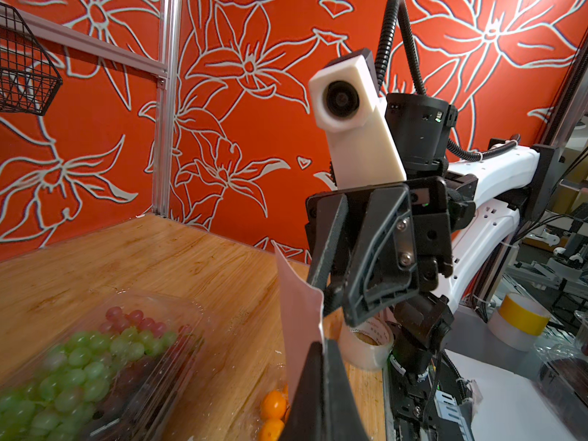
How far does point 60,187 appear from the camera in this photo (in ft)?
1.959

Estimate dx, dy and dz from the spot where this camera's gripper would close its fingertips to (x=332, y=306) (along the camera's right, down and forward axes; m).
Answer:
(0.010, -0.006, 0.034)

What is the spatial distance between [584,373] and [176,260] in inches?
32.90

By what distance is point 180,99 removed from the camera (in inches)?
30.43

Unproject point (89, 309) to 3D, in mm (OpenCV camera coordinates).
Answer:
(-330, 136, 446)

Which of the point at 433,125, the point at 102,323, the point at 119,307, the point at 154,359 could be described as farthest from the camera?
the point at 119,307

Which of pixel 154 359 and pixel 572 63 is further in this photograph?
pixel 572 63

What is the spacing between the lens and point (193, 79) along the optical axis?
74.7 cm

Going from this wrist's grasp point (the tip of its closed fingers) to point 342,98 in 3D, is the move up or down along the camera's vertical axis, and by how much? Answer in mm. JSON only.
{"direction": "up", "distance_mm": 120}

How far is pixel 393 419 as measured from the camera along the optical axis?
35.7 centimetres

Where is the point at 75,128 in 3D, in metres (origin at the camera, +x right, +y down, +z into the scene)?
(-0.471, -0.190, 0.587)

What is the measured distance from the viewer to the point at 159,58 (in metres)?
0.716

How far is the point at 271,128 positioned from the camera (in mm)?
724

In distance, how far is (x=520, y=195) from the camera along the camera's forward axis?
0.358 metres

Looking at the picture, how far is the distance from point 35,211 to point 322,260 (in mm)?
696

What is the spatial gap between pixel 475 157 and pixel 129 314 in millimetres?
505

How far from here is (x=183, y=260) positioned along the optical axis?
0.619m

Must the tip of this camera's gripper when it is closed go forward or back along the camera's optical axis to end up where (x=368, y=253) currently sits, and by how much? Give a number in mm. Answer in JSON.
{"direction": "forward", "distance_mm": 31}

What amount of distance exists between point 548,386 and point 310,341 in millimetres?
634

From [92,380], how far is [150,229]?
1.659 ft

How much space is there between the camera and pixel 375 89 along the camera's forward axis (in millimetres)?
150

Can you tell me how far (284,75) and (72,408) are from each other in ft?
2.310

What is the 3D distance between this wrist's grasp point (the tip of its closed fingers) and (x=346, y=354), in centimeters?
39.0

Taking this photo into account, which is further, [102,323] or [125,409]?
[102,323]

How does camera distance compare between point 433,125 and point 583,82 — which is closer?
point 433,125

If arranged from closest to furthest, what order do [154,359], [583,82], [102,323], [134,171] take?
[154,359] → [102,323] → [583,82] → [134,171]

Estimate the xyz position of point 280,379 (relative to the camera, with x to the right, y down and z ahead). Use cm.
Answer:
(-1.8, 22.6, 38.8)
